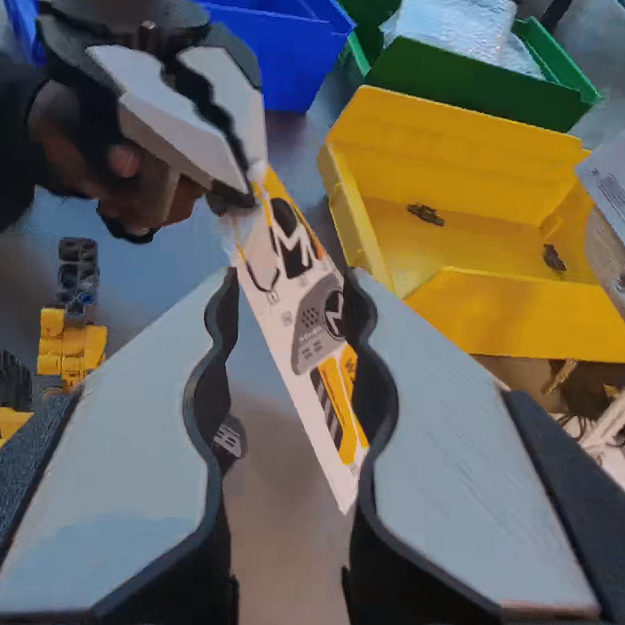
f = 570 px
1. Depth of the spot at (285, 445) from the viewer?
34.8 cm
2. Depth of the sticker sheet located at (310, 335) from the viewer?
19.7 cm
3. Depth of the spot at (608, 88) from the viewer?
364.3 cm
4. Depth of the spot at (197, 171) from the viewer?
20.4 cm
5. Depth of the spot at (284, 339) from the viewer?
19.4 cm
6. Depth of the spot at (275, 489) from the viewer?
32.7 cm
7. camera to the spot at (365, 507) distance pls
7.4 cm
